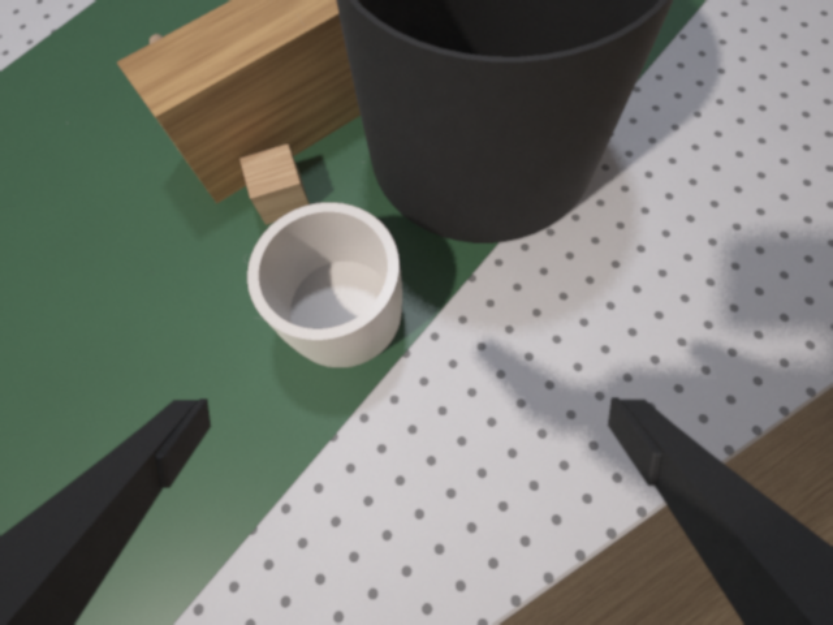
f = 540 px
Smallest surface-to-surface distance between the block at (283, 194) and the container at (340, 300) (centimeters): 3.4
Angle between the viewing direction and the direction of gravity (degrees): 22
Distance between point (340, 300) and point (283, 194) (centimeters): 6.6
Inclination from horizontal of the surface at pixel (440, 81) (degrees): 90
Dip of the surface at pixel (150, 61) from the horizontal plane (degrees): 0
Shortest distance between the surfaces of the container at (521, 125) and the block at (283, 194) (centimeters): 4.2
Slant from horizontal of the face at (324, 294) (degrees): 0
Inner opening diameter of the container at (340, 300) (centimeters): 5.8
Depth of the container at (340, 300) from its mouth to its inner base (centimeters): 4.8
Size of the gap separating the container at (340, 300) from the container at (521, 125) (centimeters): 3.1
